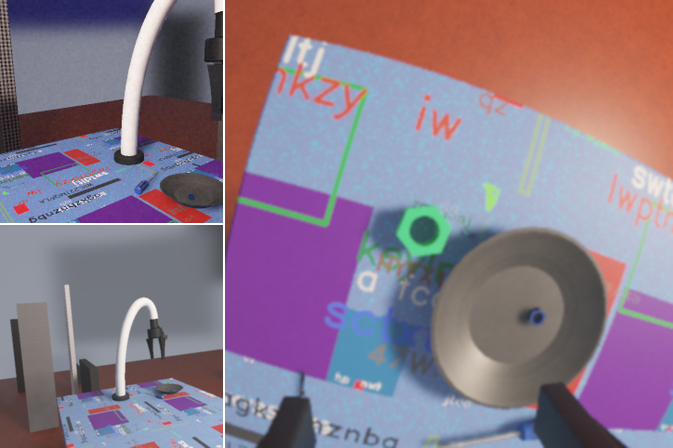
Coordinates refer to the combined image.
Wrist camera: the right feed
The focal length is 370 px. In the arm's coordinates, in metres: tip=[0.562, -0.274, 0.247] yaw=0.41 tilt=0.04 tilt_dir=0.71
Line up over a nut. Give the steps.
Nut: pixel (439, 236)
Going straight down, the gripper lands at: (397, 289)
Gap right in the picture ≈ 0.028 m
Gap up in the picture ≈ 0.040 m
Picture right, in the arm's axes = (cos(yaw), sin(yaw)) = (cos(0.41), sin(0.41)) = (0.917, 0.399)
Picture up, in the arm's axes = (-sin(yaw), cos(yaw)) = (-0.399, 0.917)
Move = gap right * picture right + gap up * picture up = 0.028 * (0.917, 0.399) + 0.040 * (-0.399, 0.917) = (0.010, 0.048) m
Goal = tip + move = (0.562, -0.274) + (0.010, 0.048) = (0.572, -0.226) m
Distance to move = sqrt(0.010^2 + 0.048^2) = 0.049 m
Lined up before moving (within 0.02 m)? 0.049 >= 0.02, so no
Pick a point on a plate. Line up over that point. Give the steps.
Plate: pixel (498, 325)
Going straight down, the gripper lands at: (397, 289)
Gap right in the picture ≈ 0.078 m
Gap up in the picture ≈ -0.032 m
Picture right, in the arm's axes = (cos(yaw), sin(yaw)) = (cos(0.41), sin(0.41)) = (0.917, 0.399)
Picture up, in the arm's axes = (-sin(yaw), cos(yaw)) = (-0.399, 0.917)
Move = gap right * picture right + gap up * picture up = 0.078 * (0.917, 0.399) + (-0.032) * (-0.399, 0.917) = (0.084, 0.002) m
Goal = tip + move = (0.562, -0.274) + (0.084, 0.002) = (0.646, -0.272) m
Distance to move = sqrt(0.084^2 + 0.002^2) = 0.084 m
Lined up before moving (within 0.02 m)? 0.084 >= 0.02, so no
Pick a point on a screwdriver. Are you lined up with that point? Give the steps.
Screwdriver: pixel (520, 431)
Going straight down, the gripper lands at: (397, 289)
Gap right in the picture ≈ 0.103 m
Gap up in the picture ≈ -0.131 m
Picture right, in the arm's axes = (cos(yaw), sin(yaw)) = (cos(0.41), sin(0.41)) = (0.917, 0.399)
Picture up, in the arm's axes = (-sin(yaw), cos(yaw)) = (-0.399, 0.917)
Move = gap right * picture right + gap up * picture up = 0.103 * (0.917, 0.399) + (-0.131) * (-0.399, 0.917) = (0.147, -0.079) m
Goal = tip + move = (0.562, -0.274) + (0.147, -0.079) = (0.709, -0.353) m
Distance to move = sqrt(0.147^2 + (-0.079)^2) = 0.167 m
Lined up (within 0.02 m)? 0.167 >= 0.02, so no
